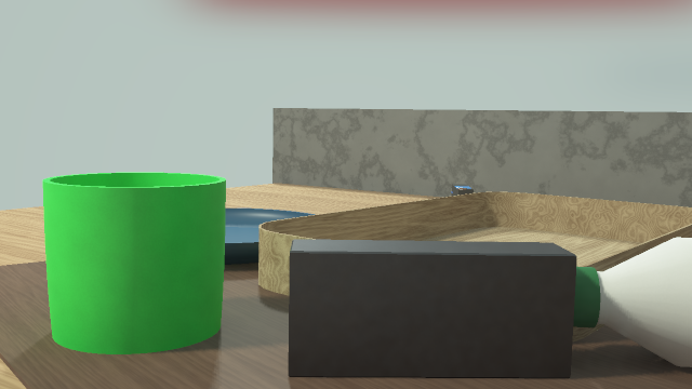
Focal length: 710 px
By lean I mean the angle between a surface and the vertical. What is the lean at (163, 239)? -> around 1 degree
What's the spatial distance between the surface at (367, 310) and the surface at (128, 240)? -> around 120 mm
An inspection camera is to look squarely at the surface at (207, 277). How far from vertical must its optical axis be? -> around 88 degrees
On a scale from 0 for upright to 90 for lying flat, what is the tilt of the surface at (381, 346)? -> around 0 degrees
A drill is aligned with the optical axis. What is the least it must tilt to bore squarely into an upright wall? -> around 6 degrees
